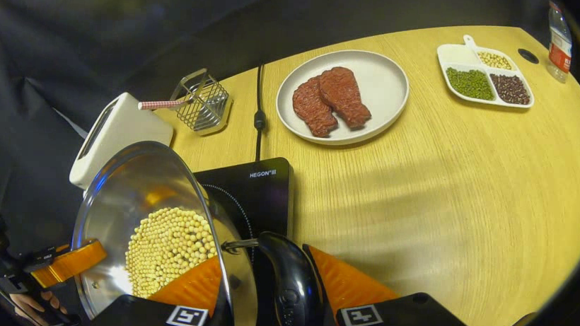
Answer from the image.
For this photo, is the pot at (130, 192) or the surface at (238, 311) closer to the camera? The surface at (238, 311).
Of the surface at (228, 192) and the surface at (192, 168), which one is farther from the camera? The surface at (192, 168).
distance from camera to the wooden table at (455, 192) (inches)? ~7.9 inches.
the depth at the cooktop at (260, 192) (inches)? ~9.5 inches.
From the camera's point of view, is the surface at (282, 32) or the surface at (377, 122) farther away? The surface at (282, 32).
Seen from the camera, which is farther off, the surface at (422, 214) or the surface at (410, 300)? The surface at (422, 214).
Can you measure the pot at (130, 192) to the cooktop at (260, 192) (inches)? ~5.8 inches.
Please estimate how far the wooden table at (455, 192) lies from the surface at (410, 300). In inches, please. ~7.7 inches.
